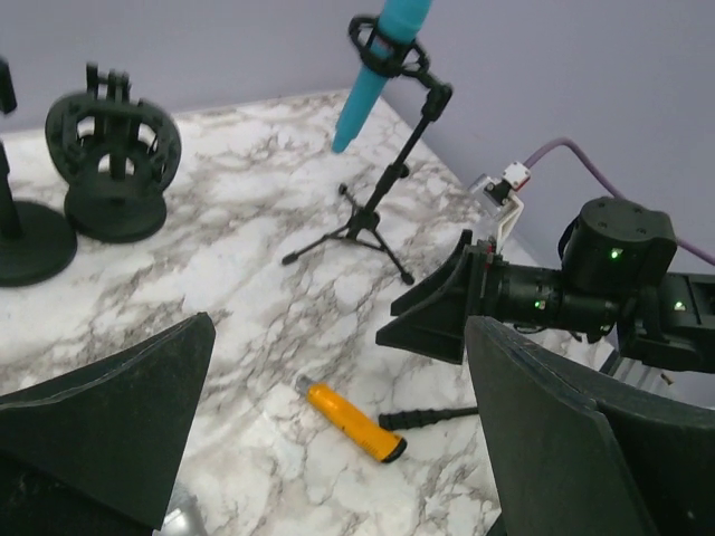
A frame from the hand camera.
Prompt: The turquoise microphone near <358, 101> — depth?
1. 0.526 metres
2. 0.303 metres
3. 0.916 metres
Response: 1

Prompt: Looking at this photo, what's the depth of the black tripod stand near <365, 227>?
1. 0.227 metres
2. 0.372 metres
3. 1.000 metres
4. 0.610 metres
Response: 4

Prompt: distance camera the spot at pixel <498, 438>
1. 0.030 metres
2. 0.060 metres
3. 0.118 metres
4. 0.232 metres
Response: 3

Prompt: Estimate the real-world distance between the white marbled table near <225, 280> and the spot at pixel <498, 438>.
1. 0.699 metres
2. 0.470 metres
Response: 2

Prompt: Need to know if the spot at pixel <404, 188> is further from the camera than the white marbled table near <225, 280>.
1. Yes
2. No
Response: 1

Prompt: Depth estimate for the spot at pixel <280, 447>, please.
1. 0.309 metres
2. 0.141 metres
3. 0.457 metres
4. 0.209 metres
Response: 3

